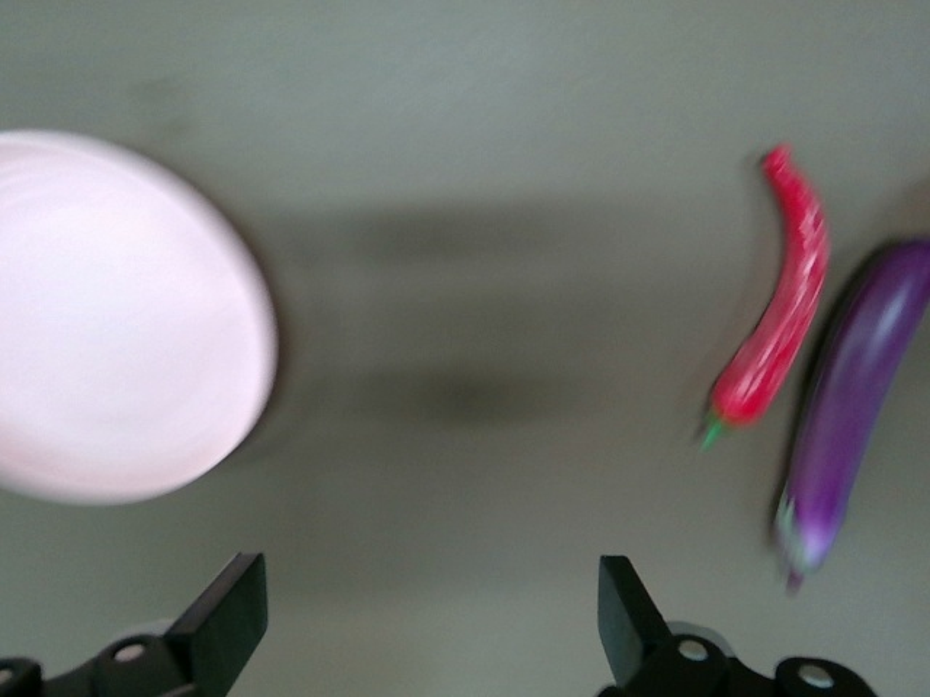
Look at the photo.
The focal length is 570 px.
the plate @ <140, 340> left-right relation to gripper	Left.
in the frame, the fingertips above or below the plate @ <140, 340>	Below.
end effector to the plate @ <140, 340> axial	15.6 cm.
